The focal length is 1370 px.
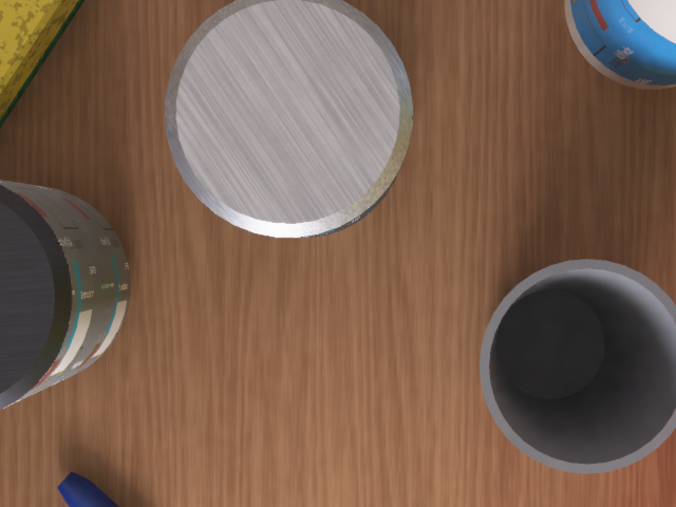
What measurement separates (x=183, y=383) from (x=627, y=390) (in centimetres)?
16.4

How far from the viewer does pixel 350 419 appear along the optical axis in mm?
513

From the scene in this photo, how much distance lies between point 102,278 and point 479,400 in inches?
5.90

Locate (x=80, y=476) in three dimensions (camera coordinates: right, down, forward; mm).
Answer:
(-96, 83, 508)

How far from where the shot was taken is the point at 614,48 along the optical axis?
0.462 metres

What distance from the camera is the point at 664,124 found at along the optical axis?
509mm

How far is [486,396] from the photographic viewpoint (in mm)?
422

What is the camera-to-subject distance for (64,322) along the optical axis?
0.407 m

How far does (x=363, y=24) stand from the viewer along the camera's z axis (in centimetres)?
40.2

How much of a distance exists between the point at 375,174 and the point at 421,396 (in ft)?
0.447

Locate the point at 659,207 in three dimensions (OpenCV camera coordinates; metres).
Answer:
(0.120, -0.017, 0.509)

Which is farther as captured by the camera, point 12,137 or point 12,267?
point 12,137

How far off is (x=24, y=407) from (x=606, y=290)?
22.0 centimetres

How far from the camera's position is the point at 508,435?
0.422m

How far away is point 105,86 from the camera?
51.3 centimetres
